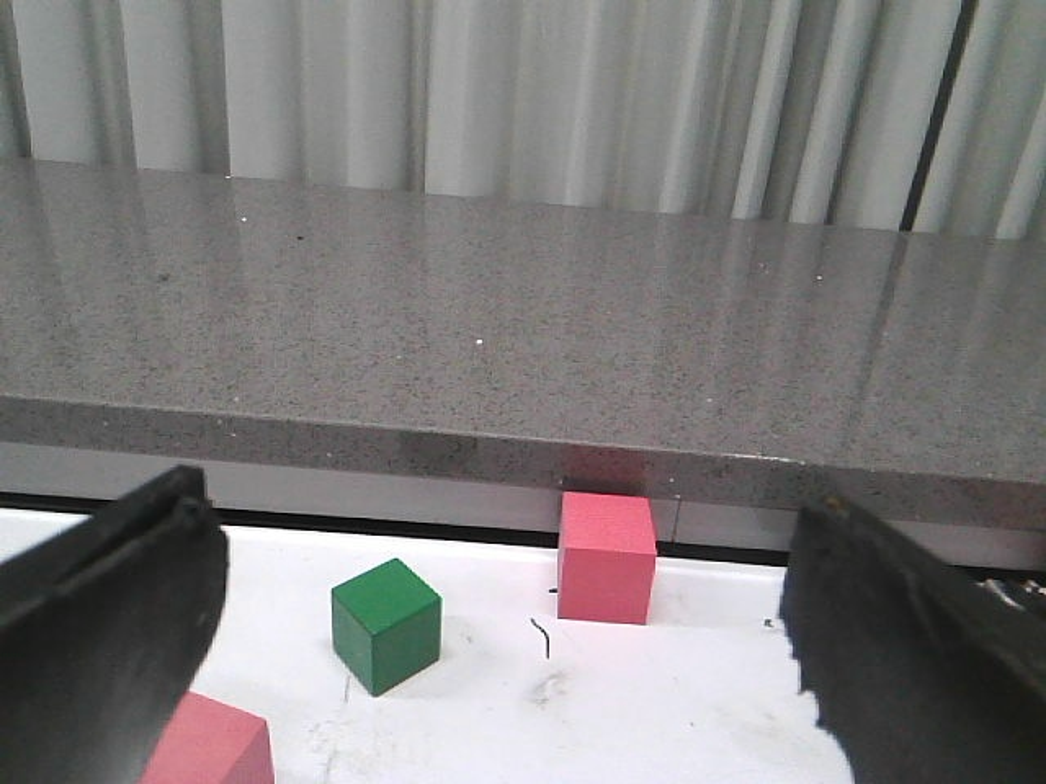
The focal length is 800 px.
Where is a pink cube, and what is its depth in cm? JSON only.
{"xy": [608, 539], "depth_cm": 51.6}
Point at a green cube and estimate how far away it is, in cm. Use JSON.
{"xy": [386, 611], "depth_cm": 46.3}
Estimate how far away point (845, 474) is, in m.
0.554
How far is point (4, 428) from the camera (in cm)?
57.6
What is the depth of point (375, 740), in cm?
44.2
